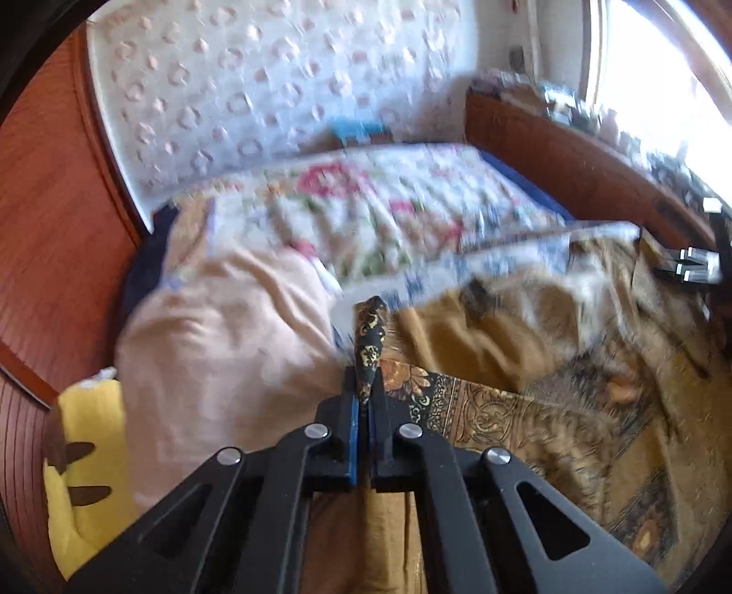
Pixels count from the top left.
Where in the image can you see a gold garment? (526,425)
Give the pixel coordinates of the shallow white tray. I can't find the shallow white tray in this picture.
